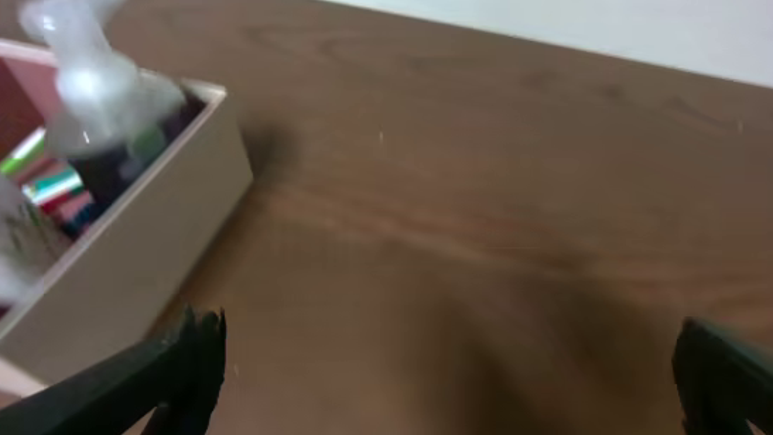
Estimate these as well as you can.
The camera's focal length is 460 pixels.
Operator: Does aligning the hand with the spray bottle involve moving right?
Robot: no
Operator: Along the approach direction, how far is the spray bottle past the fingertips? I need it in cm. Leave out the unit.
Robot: 18.3
